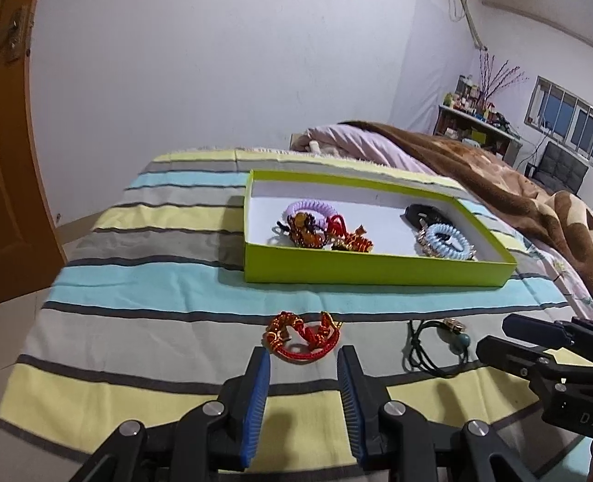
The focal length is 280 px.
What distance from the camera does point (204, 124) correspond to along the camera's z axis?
116.7cm

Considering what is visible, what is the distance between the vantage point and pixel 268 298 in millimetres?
195

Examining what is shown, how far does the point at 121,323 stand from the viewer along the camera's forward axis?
0.512ft

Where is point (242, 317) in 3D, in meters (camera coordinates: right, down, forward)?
(-0.036, 0.049, 0.178)

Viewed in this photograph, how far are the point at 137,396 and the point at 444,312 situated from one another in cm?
23.0

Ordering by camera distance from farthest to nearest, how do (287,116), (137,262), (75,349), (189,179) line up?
(287,116), (189,179), (137,262), (75,349)

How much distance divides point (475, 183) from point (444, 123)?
6.266 feet

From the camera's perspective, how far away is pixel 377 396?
0.08 meters

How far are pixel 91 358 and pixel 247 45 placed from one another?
1.33m

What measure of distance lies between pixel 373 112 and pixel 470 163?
103.2 centimetres

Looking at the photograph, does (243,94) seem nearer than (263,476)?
No

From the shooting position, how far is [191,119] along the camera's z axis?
1.12 meters

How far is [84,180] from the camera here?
952 mm

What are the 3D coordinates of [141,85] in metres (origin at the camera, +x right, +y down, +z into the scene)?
(-0.622, -0.658, 0.899)

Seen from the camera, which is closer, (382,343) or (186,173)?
(382,343)

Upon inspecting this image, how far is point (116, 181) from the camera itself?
1053mm

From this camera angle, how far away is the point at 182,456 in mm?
49

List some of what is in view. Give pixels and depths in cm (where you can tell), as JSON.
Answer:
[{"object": "green tray", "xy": [376, 273], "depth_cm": 21.3}, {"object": "red-and-gold bracelet", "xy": [302, 338]}, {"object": "brown blanket", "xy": [537, 204], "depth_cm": 62.8}]
